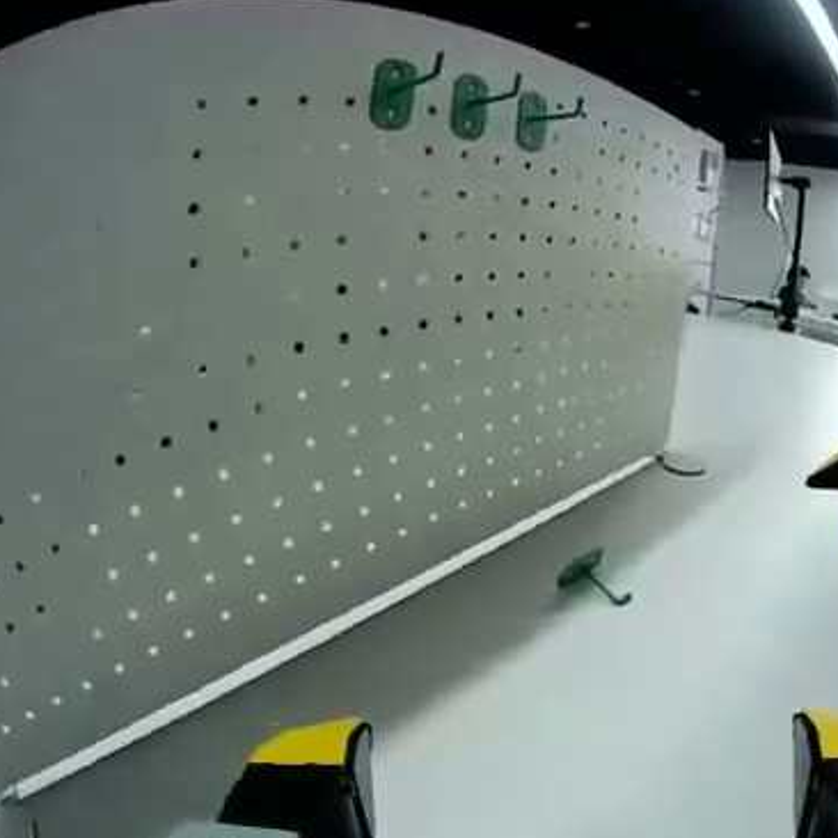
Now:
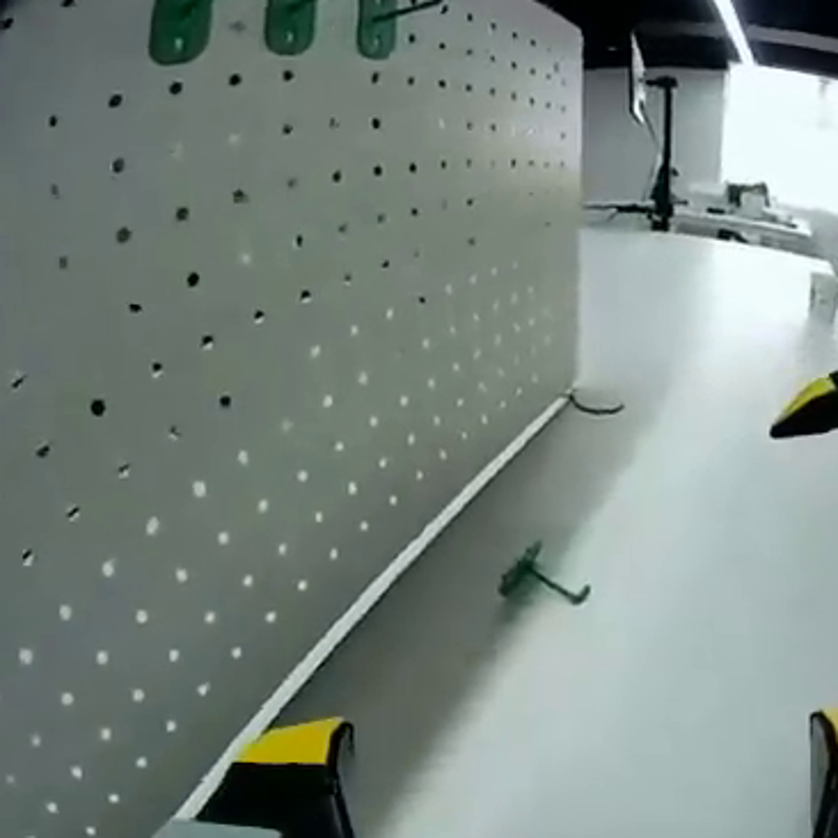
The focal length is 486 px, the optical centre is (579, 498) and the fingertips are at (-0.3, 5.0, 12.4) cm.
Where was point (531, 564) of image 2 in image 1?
[589, 568]
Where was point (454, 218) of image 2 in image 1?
[573, 285]
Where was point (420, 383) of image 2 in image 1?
[506, 416]
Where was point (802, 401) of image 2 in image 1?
[835, 459]
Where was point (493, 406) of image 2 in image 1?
[570, 453]
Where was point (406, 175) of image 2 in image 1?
[543, 244]
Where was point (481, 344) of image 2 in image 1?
[567, 396]
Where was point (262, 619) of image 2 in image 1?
[327, 563]
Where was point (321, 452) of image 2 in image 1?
[412, 446]
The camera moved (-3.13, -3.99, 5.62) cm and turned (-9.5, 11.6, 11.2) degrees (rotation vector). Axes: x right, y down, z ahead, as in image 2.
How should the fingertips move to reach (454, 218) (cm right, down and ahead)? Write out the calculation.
In image 1: (573, 285)
Lens distortion: too large to triangulate
Estimated depth ≈ 24.3 cm
Right of the camera ≈ -7.3 cm
Down from the camera ≈ -16.3 cm
From the fingertips = (right, down, depth) - fingertips = (-7.3, -16.3, 24.3) - (-0.3, 5.0, 12.4) = (-7.0, -21.3, 11.9) cm
Between the fingers? no
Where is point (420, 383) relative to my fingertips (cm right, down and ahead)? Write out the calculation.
In image 1: (506, 416)
Lens distortion: too large to triangulate
Estimated depth ≈ 26.7 cm
Right of the camera ≈ -9.3 cm
Down from the camera ≈ -6.7 cm
From the fingertips = (right, down, depth) - fingertips = (-9.3, -6.7, 26.7) - (-0.3, 5.0, 12.4) = (-9.0, -11.7, 14.3) cm
Between the fingers? no
